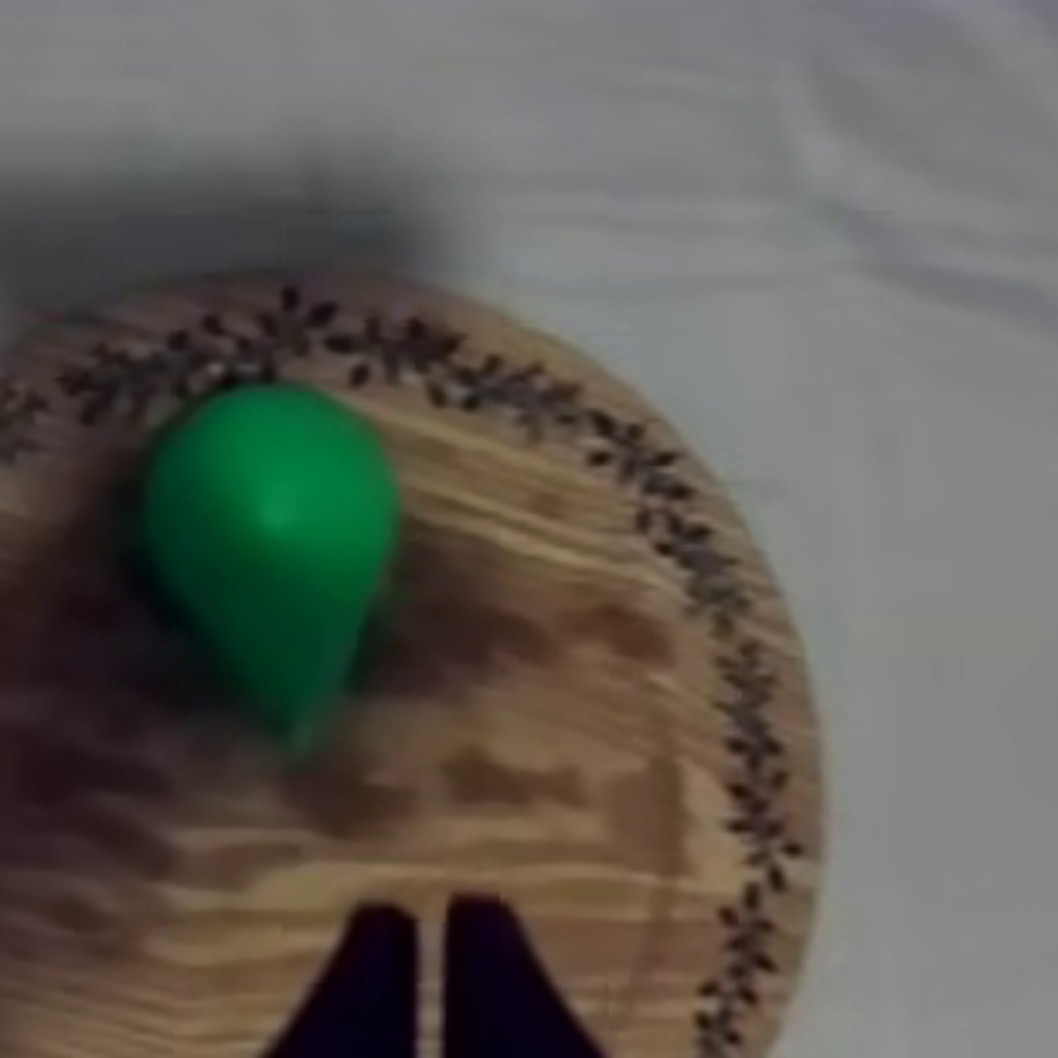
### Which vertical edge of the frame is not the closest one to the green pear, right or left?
right

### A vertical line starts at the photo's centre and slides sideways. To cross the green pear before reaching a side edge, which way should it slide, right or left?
left

